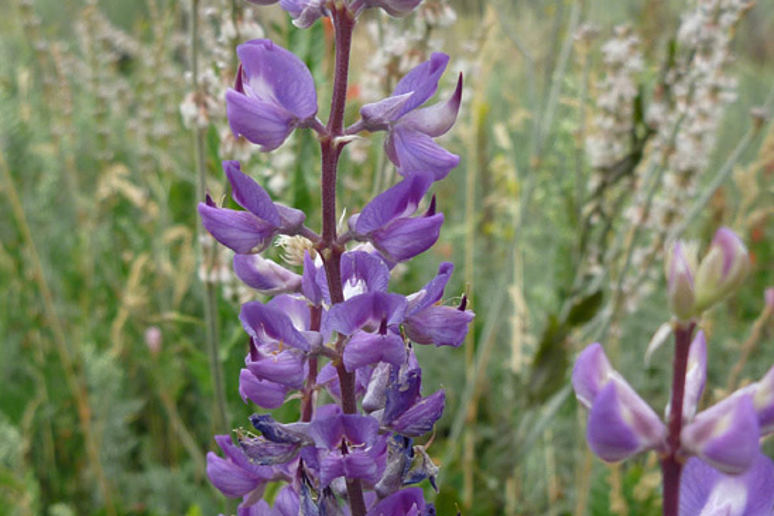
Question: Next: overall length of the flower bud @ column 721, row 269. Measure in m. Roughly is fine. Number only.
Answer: 0.01

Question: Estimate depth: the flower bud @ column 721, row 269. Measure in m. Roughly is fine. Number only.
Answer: 0.17

